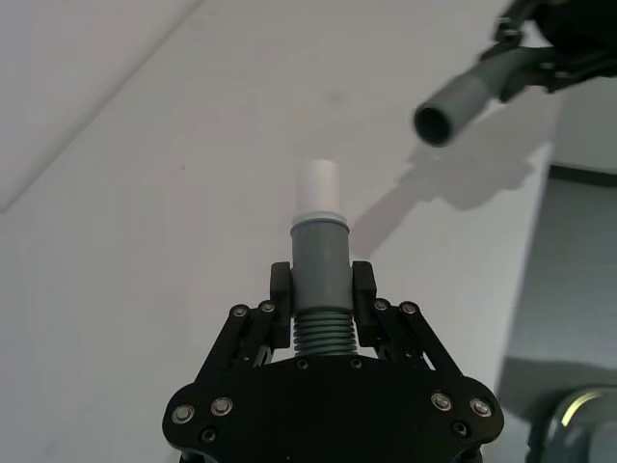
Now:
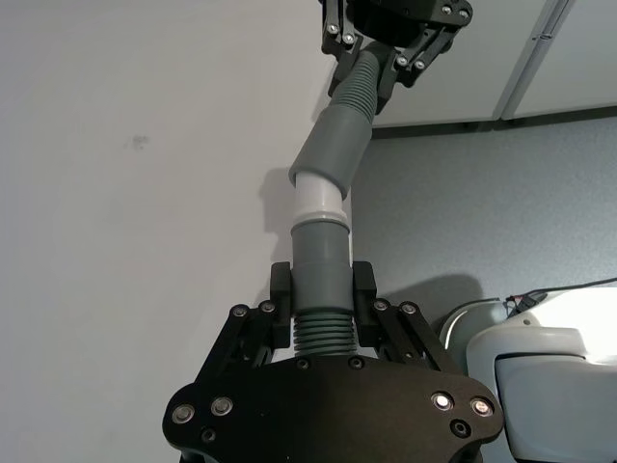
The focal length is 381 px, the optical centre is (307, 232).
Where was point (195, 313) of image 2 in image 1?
[364, 254]
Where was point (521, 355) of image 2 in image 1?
out of view
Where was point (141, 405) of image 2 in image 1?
hidden
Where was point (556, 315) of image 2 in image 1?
out of view
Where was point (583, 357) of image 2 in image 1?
out of view
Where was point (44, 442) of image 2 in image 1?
[213, 317]
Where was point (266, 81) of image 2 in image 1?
hidden
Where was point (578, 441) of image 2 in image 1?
out of view
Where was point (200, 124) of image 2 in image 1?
[406, 93]
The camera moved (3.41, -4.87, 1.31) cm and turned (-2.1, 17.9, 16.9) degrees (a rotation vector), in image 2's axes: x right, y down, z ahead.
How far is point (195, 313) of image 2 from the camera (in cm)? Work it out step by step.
Same point in image 1: (364, 254)
Lens distortion: small
Without the rotation = (364, 254) rotated by (2.1, -17.9, -16.9) degrees = (248, 240)
Disparity in y = 240 - 313 = -73 px
Pixels from centre = 240 - 232 = 8 px
Depth = (focal length × move down - pixels from centre × move ahead) / disparity = (381 × (-4.87) - 8 × 1.31) / (-73) = (-1855.47 - 10.48) / (-73) = -1865.95 / (-73) = 25.6 cm
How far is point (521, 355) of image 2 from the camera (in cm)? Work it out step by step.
Same point in image 1: out of view, so can't triangulate
Estimated depth ≈ 63.3 cm
